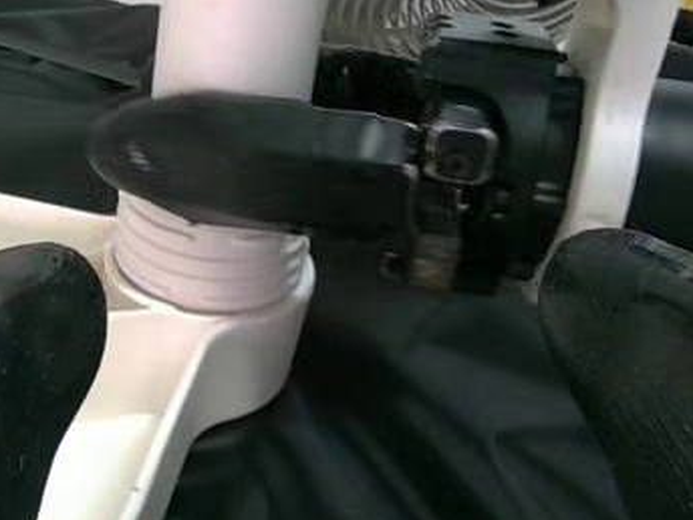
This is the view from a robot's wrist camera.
est. distance point 77,400 to point 276,45 (metres): 0.105
point-to-point distance point 611,17–the threaded socket at 208,275 (metres): 0.103
depth of the threaded socket at 208,275 (metres): 0.195
point 671,200 depth from viewpoint (metres): 0.171
d(point 210,89, point 297,194) (metres): 0.031
point 276,45 range from camera (metres): 0.175
